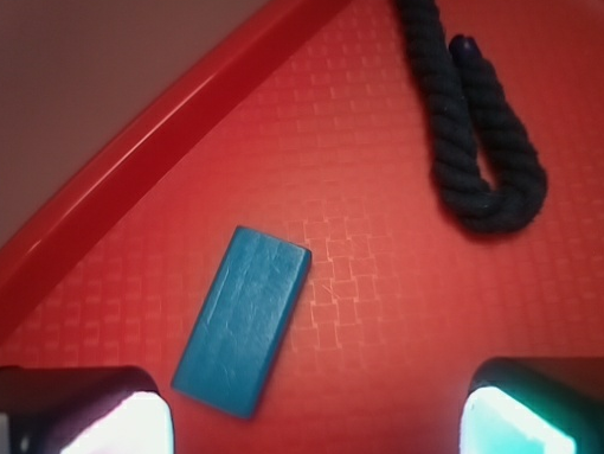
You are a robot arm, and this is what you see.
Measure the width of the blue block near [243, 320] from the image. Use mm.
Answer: Probably around 30 mm.
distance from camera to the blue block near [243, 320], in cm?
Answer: 13.8 cm.
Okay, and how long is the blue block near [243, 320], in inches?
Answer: I'd guess 2.5 in.
